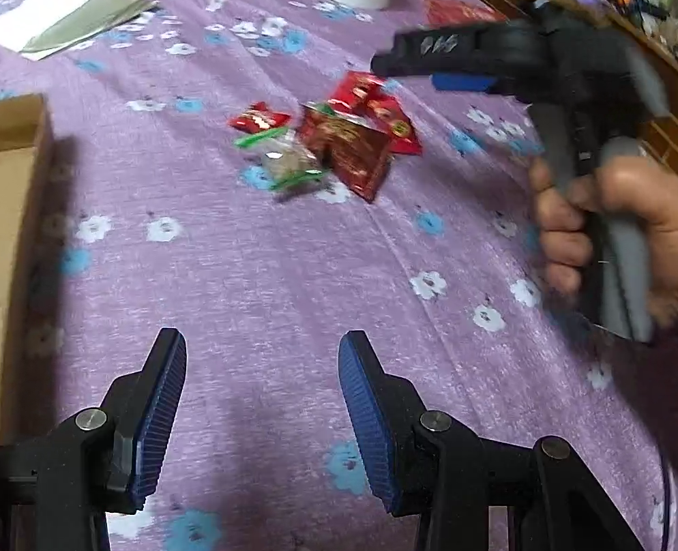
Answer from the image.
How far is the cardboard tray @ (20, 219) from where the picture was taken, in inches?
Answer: 6.0 in from the camera.
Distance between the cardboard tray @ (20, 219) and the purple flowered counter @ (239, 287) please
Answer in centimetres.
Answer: Straight line: 11.3 cm.
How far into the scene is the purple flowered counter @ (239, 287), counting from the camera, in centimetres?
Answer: About 20.5 cm.
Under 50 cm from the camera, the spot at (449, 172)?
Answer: yes
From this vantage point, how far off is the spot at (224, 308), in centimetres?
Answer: Roughly 19.6 cm from the viewpoint.
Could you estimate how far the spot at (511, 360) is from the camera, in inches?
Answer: Looks like 8.5 in.
